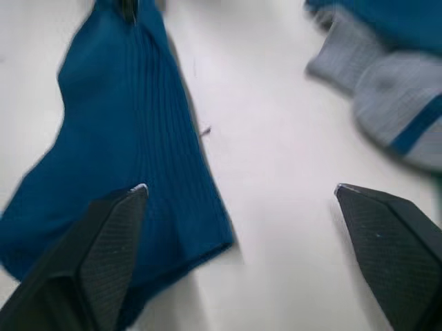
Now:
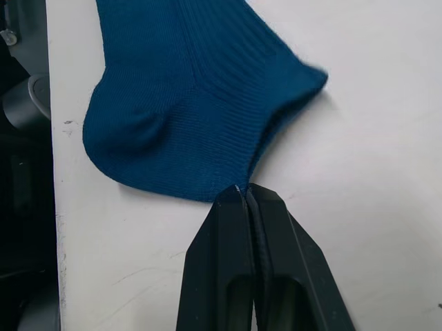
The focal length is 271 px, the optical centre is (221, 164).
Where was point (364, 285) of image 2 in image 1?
out of view
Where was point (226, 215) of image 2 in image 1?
on the gripper
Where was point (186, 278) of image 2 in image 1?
on the gripper
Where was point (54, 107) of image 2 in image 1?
out of view
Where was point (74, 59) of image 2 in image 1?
out of view
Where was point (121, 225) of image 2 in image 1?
out of view
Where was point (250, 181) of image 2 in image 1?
out of view
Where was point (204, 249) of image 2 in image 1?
on the gripper
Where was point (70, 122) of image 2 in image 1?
out of view
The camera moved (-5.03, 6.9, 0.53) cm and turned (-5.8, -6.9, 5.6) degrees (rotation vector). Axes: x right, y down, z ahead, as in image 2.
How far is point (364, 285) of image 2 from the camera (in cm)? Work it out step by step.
Match in image 1: out of view, so can't triangulate
Depth by eye ≈ 8.7 cm
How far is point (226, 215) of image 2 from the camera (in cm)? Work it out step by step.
Match in image 1: it moves with the camera, so can't triangulate
Depth by eye ≈ 7.1 cm
